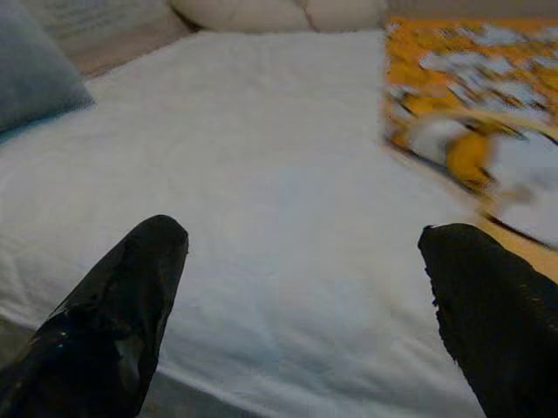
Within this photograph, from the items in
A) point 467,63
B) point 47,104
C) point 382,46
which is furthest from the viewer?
point 382,46

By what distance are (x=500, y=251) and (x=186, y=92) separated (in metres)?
0.77

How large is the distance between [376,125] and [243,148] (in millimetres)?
218

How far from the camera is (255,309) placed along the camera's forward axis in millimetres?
333

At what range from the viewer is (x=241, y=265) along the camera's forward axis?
362mm

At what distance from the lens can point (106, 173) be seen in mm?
510

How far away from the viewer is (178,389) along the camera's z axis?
34.6 cm

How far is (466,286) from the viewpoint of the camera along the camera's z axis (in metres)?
0.08

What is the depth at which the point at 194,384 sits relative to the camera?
1.084 ft

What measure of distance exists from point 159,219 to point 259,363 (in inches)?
10.22

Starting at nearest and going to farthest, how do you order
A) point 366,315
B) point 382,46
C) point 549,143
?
point 366,315 → point 549,143 → point 382,46

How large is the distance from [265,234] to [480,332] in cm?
31.9

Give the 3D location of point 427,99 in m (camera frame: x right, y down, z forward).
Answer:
(0.262, -0.186, 0.610)

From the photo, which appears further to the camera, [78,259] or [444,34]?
[444,34]

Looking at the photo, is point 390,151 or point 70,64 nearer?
point 390,151

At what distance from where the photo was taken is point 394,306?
1.030 feet

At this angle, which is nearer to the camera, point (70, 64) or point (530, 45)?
point (70, 64)

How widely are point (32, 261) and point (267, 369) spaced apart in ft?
0.96

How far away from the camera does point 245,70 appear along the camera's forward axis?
2.819 feet

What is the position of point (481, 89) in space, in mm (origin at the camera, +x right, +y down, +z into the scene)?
(371, -214, 636)

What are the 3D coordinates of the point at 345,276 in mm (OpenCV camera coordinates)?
(66, 66, 339)

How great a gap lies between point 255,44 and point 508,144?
83.8 cm

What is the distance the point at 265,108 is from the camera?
26.29 inches
